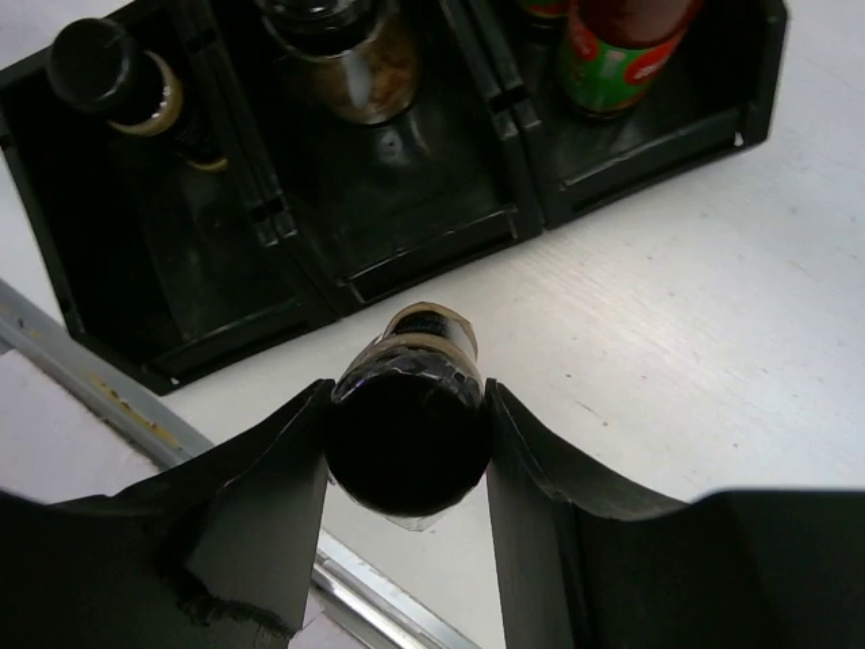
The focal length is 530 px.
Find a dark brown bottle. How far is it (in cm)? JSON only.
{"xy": [410, 440], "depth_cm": 12.5}
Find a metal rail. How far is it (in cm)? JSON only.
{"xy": [122, 406], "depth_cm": 34.9}
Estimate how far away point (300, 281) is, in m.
0.266
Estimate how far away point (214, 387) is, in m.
0.337
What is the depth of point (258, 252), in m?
0.328
